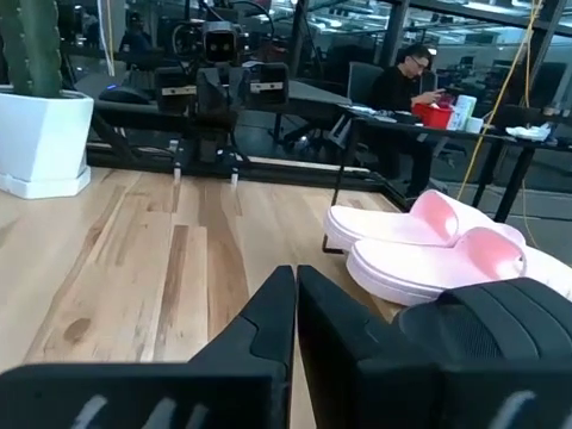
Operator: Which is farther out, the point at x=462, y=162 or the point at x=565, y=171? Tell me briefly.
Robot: the point at x=565, y=171
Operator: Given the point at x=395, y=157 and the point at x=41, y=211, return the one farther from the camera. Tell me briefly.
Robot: The point at x=395, y=157 is further away.
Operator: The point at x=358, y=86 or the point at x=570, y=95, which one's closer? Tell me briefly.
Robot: It's the point at x=358, y=86.
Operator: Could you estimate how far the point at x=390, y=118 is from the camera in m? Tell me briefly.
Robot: Depth: 2.50 m.
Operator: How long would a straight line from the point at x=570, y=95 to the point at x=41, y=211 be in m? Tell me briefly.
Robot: 4.83 m or so.
